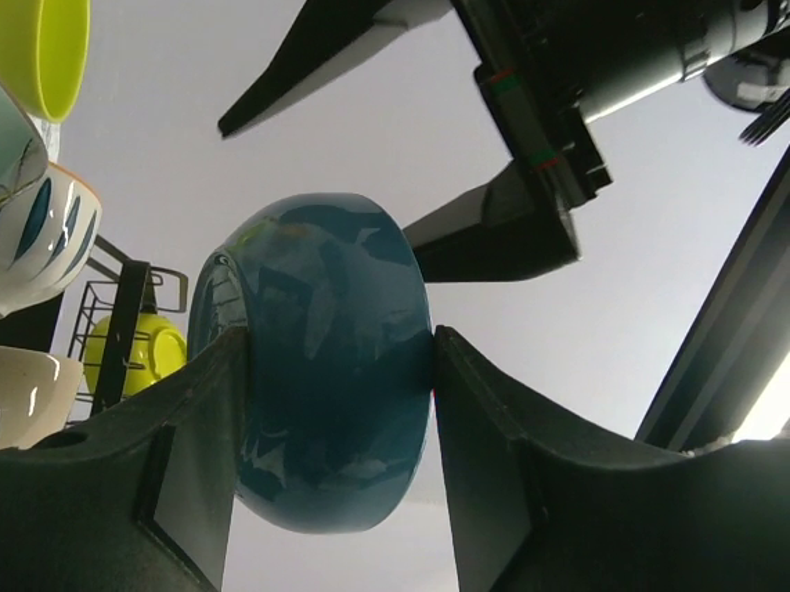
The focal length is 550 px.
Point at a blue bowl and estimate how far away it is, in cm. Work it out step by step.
Position in the image: (321, 280)
Edge pixels: (310, 195), (310, 533)
Size in pixels = 533 - 195 = 338 px
Actual size: about 9.5 cm
Distance = focal length * actual size / size in pixels = 550 * 9.5 / 338 = 15.5 cm
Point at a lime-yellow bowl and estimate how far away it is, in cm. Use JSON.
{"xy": [20, 0], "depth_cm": 29.4}
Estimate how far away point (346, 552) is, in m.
0.810
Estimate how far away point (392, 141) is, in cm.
68.5
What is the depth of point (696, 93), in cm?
68.1
